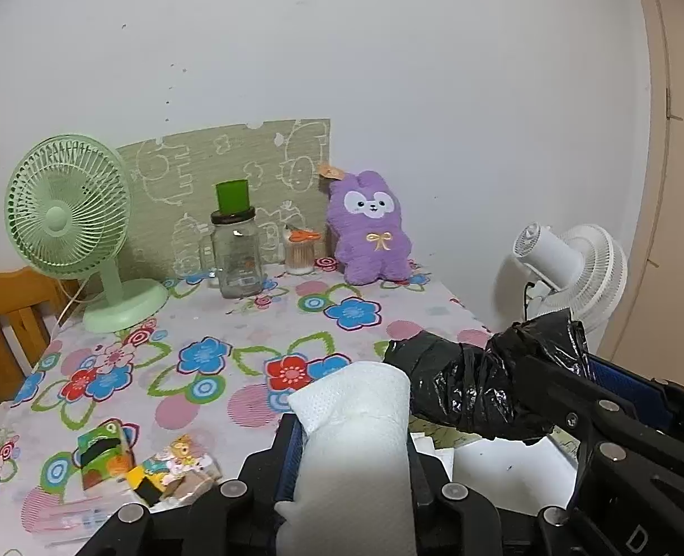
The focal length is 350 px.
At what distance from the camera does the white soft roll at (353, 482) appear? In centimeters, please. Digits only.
6.8
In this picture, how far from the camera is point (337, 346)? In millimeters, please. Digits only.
420
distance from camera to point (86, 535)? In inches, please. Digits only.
6.3
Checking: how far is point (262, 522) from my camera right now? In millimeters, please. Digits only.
62
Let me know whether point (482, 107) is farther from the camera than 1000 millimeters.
No
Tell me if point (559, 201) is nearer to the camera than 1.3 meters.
Yes
